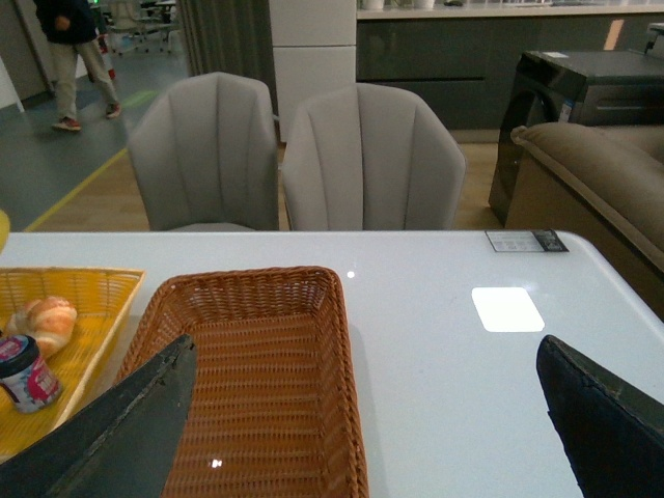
Q: Next, the distance between the surface at [538, 329] and the surface at [212, 389]. Measure in centimetres. Just the number.
A: 45.4
Q: Find the brown basket and give the pixel.
A: [259, 311]
Q: Quick one: depth of the surface at [83, 457], in centimetres? Just the number.
A: 6.2
